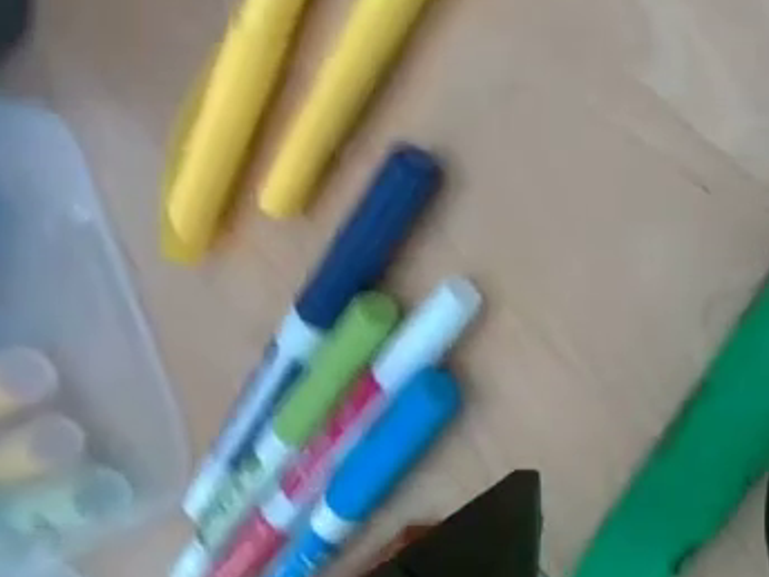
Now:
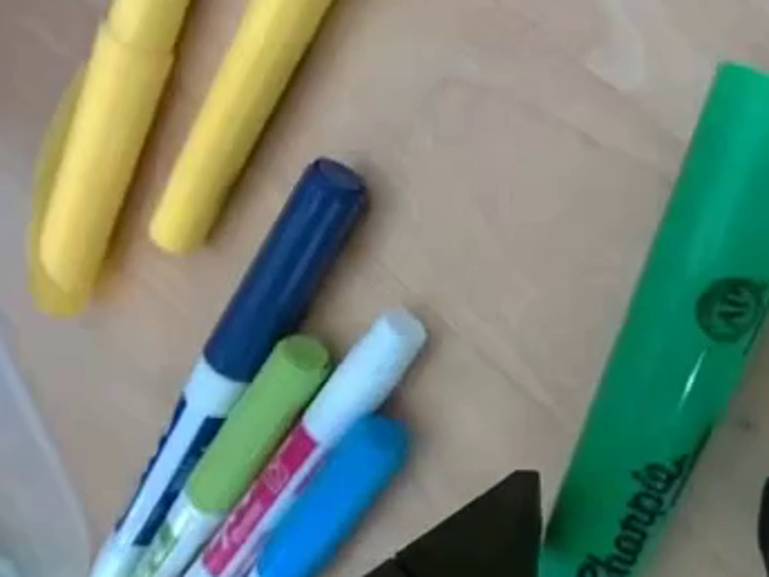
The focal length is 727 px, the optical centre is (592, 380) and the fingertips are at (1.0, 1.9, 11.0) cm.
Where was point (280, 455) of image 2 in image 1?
[351, 398]
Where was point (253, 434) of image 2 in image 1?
[330, 378]
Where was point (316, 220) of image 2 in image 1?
[395, 195]
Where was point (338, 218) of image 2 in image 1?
[414, 194]
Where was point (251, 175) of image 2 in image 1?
[345, 154]
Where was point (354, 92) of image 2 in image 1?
[436, 88]
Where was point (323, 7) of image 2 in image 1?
[414, 14]
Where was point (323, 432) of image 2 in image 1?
[388, 381]
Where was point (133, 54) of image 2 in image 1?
[255, 47]
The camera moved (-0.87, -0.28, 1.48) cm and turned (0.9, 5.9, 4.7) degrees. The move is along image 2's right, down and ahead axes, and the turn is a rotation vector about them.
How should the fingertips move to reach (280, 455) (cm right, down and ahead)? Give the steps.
In image 1: (351, 398)
Lens distortion: small
Corrected for the turn = (351, 398) rotated by (-0.9, -5.9, -4.7) degrees = (267, 434)
Disparity in y = 434 - 455 = -21 px
Pixels from centre = 434 - 380 = 54 px
Depth = (focal length * move down - pixels from centre * move ahead) / disparity = (727 * (-0.28) - 54 * 1.48) / (-21) = (-203.56 - 79.92) / (-21) = -283.48 / (-21) = 13.5 cm
Right of the camera = (x - centre x) * depth / focal length = (280 - 592) * 13.5 / 727 = -5.8 cm
Down from the camera = (y - centre y) * depth / focal length = (455 - 380) * 13.5 / 727 = 1.4 cm
From the fingertips = (right, down, depth) - fingertips = (-5.8, 1.4, 13.5) - (1.0, 1.9, 11.0) = (-6.8, -0.5, 2.5) cm
If I closed now, would that point be between the fingertips? no
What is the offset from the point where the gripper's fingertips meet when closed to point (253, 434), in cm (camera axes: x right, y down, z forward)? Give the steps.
In image 1: (330, 378)
Lens distortion: small
Corrected for the turn = (330, 378) rotated by (-0.9, -5.9, -4.7) degrees = (243, 415)
Disparity in y = 415 - 434 = -19 px
Pixels from centre = 415 - 380 = 35 px
Depth = (focal length * move down - pixels from centre * move ahead) / disparity = (727 * (-0.28) - 35 * 1.48) / (-19) = (-203.56 - 51.8) / (-19) = -255.36 / (-19) = 13.4 cm
Right of the camera = (x - centre x) * depth / focal length = (253 - 592) * 13.4 / 727 = -6.2 cm
Down from the camera = (y - centre y) * depth / focal length = (434 - 380) * 13.4 / 727 = 1.0 cm
From the fingertips = (right, down, depth) - fingertips = (-6.2, 1.0, 13.4) - (1.0, 1.9, 11.0) = (-7.2, -0.9, 2.4) cm
If I closed now, would that point be between the fingertips? no
